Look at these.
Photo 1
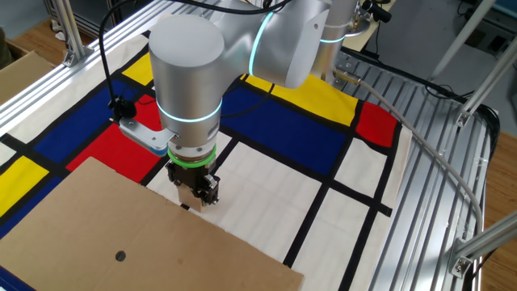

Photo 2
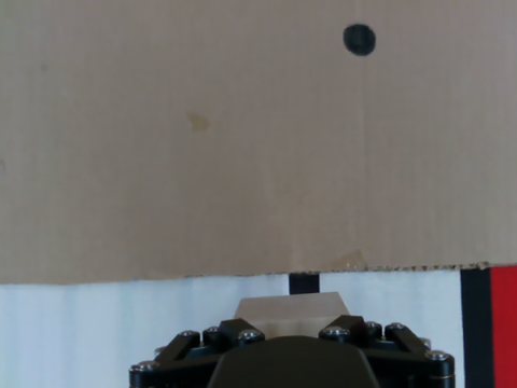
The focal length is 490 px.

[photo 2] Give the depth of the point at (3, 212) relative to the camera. about 34.6 cm
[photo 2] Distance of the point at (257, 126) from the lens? about 33.2 cm
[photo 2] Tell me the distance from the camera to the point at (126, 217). about 34.0 cm
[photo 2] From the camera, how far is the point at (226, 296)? about 33.8 cm
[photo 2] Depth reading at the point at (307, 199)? about 33.0 cm
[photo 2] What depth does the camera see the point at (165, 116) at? about 33.7 cm
